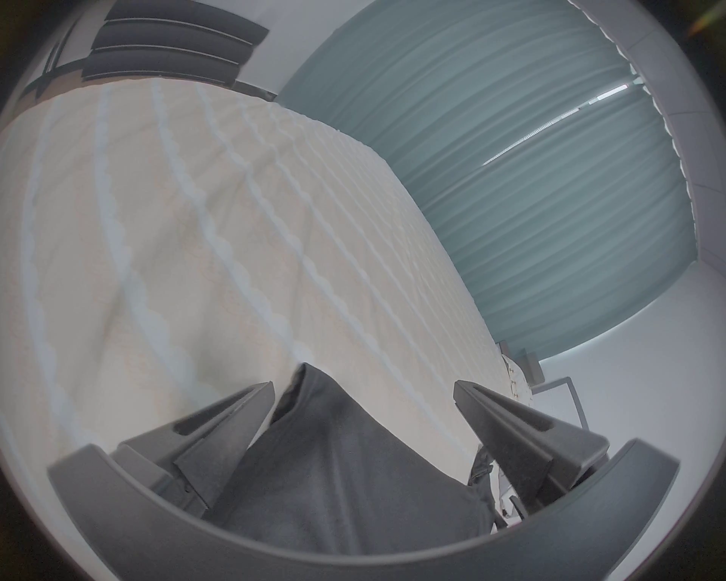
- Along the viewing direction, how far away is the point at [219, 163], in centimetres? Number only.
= 16.1
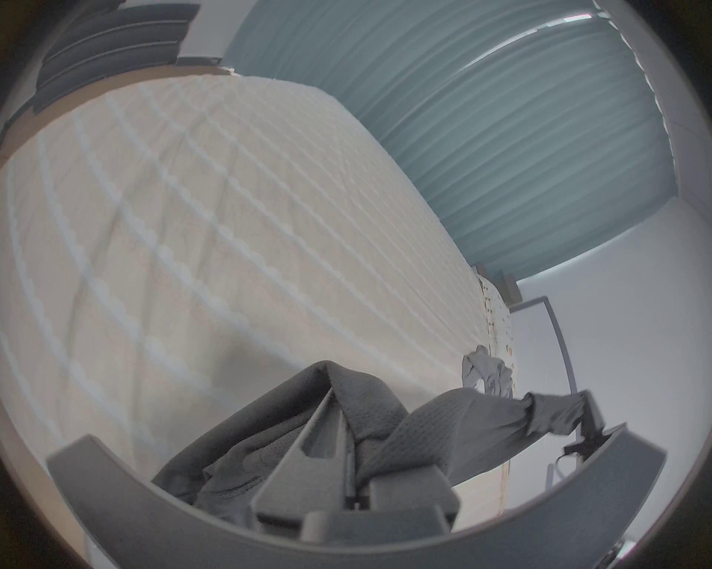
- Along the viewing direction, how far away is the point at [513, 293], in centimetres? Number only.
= 137.1
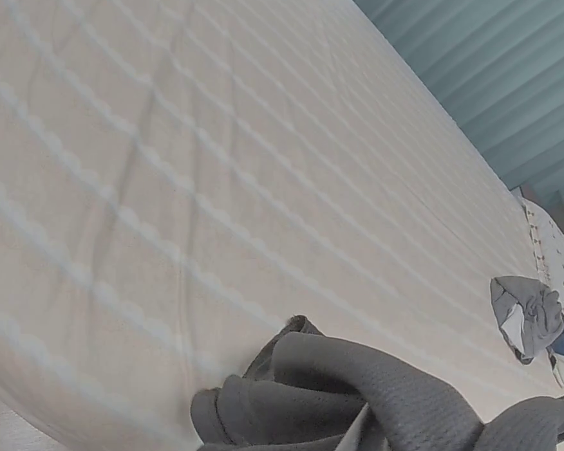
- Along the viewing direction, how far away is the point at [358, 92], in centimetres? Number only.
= 79.6
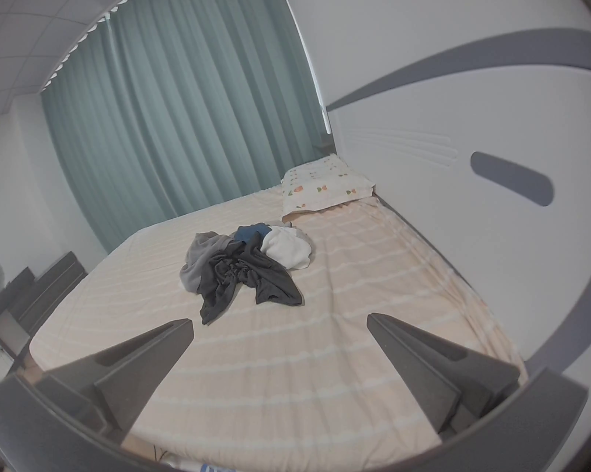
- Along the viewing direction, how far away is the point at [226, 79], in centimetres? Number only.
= 121.8
